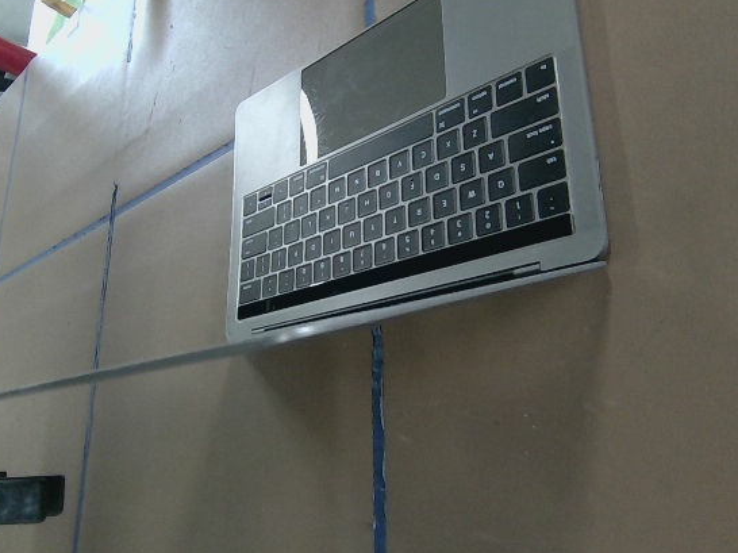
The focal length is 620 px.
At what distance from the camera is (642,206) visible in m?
0.302

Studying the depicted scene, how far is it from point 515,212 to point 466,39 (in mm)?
126

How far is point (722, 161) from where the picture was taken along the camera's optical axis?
0.927 feet

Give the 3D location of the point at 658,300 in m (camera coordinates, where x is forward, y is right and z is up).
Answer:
(0.288, 0.132, -0.011)

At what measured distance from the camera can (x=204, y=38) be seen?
0.649 metres

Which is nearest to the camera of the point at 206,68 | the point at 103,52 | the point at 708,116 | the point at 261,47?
the point at 708,116

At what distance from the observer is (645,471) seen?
277 mm

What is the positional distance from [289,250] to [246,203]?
79 millimetres

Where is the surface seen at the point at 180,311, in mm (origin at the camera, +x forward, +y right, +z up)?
(571, -174, -32)

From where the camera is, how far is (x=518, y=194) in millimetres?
342

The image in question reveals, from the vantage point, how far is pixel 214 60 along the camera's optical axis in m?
0.625

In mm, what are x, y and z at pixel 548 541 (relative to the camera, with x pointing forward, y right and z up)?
(300, 85, -126)

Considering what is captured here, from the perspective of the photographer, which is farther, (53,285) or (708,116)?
(53,285)

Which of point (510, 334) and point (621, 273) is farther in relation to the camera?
point (510, 334)

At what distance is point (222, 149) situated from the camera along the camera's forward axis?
580 mm

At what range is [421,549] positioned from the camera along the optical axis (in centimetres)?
34.6

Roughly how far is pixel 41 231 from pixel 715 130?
85.4 cm

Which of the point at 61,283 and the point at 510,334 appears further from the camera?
the point at 61,283

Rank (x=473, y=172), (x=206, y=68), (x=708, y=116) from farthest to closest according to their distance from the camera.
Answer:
(x=206, y=68), (x=473, y=172), (x=708, y=116)

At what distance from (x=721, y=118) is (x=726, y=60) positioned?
2.8 cm

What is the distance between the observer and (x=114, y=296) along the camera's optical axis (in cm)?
66.9

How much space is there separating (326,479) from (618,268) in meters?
0.224

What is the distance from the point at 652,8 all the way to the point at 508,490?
25.4cm
